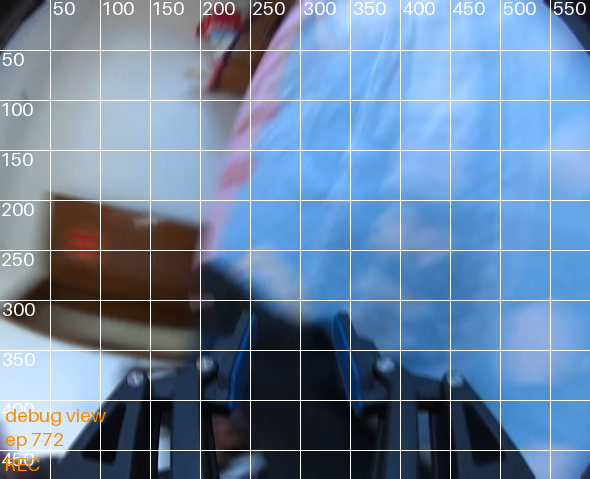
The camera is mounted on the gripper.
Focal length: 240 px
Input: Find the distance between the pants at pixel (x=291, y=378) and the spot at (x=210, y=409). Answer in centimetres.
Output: 12
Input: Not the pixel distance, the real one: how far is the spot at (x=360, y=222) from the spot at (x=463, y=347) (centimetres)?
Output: 10
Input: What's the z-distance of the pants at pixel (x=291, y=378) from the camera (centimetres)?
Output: 16
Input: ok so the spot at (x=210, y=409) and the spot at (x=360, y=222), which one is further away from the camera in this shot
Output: spot at (x=360, y=222)
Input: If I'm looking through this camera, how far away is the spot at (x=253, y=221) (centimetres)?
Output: 31
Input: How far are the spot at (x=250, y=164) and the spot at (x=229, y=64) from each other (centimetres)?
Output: 153
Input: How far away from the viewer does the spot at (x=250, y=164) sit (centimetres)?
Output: 39
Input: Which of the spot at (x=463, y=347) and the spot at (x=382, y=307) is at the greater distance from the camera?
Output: spot at (x=382, y=307)
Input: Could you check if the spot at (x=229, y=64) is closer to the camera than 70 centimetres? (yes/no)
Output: No
